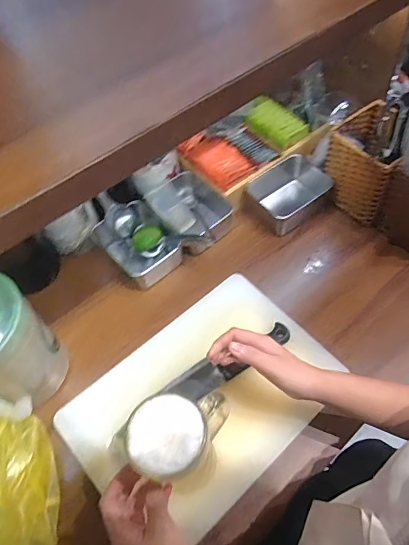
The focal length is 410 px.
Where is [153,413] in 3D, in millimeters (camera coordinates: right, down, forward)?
(-46, 133, 390)

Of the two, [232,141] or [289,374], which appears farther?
[232,141]

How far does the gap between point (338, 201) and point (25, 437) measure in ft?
1.989

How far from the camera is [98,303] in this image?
68.2 centimetres

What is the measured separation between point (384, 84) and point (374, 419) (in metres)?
0.799

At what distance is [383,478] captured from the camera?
1.013 feet

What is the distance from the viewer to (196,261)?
700mm

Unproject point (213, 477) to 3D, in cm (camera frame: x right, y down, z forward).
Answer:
(1.5, 26.6, 52.4)

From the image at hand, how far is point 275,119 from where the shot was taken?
30.08 inches

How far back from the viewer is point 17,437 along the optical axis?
540 millimetres

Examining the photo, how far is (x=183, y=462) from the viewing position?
360 millimetres

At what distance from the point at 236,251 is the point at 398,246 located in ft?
0.911

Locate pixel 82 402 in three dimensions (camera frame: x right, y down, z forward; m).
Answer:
(-0.166, 0.182, 0.587)

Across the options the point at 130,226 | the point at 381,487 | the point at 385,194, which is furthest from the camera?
the point at 130,226

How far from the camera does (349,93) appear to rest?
3.169 ft

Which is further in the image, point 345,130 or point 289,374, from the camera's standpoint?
point 345,130

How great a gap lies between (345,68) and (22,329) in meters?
0.831

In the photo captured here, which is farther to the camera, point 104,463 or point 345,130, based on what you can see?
point 345,130

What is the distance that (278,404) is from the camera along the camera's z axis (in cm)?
55.5

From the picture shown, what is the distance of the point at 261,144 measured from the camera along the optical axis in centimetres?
75.6

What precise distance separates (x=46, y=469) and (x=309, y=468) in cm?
33.7

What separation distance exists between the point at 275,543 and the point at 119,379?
0.300 meters

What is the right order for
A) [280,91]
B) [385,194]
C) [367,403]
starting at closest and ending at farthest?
[367,403], [385,194], [280,91]
